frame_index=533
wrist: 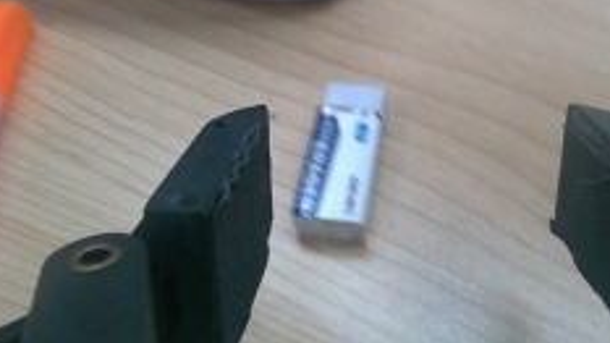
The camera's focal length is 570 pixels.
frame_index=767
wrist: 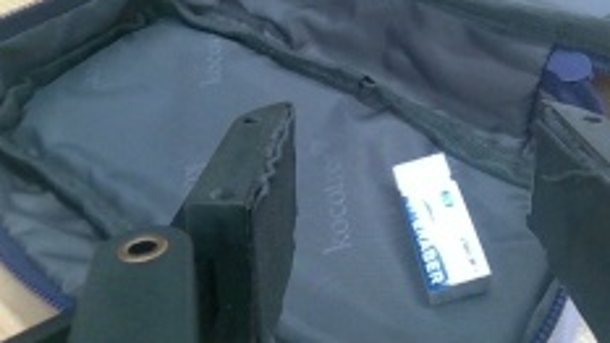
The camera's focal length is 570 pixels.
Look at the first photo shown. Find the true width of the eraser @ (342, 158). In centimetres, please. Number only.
1.8
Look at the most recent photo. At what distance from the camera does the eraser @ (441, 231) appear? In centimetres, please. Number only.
16.4
